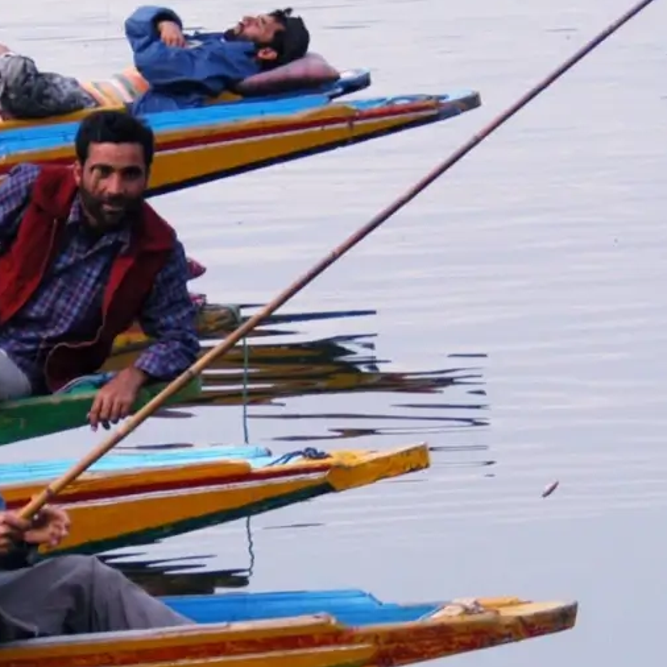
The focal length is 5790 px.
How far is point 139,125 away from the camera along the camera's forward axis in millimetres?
13217

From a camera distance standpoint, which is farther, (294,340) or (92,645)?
(294,340)

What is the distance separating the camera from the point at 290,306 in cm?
1875

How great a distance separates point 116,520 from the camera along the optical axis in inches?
496

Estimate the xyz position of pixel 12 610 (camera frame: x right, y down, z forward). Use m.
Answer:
(-0.59, 0.51, 10.71)

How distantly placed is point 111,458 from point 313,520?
4.23ft

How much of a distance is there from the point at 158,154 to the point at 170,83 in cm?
56

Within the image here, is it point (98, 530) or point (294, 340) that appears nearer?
point (98, 530)

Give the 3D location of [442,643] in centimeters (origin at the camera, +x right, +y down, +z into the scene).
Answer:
(20, 57, 1061)

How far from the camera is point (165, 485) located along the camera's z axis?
12.6m

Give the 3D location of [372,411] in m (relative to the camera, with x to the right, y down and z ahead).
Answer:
(0.11, 0.22, 16.36)

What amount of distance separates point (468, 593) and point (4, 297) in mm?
1434

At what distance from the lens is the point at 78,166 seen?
1368cm

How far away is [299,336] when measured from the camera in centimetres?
1791

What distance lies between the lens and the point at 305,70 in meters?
19.4

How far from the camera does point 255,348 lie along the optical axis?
17707mm

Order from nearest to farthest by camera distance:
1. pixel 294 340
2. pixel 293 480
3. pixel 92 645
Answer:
pixel 92 645 < pixel 293 480 < pixel 294 340

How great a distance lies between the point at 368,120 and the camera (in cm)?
1906

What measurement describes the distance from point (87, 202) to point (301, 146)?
17.7 ft

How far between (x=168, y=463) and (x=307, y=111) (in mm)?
6251

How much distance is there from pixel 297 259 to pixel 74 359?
5.32 metres

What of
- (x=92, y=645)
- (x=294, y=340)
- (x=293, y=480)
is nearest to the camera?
(x=92, y=645)
